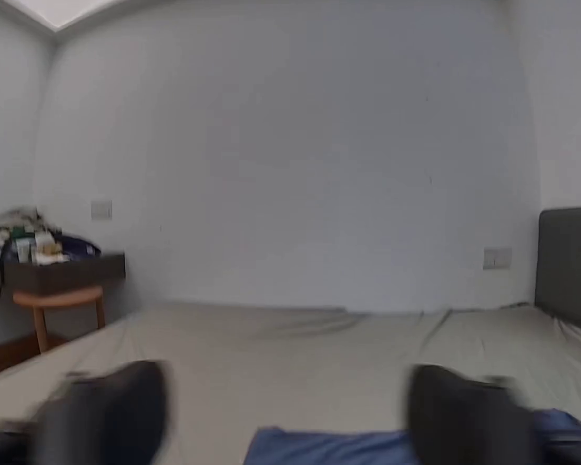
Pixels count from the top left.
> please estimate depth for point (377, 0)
The depth is 1.30 metres.
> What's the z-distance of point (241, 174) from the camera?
Estimated at 1.43 metres.
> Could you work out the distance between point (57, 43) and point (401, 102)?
It's about 2.57 metres.
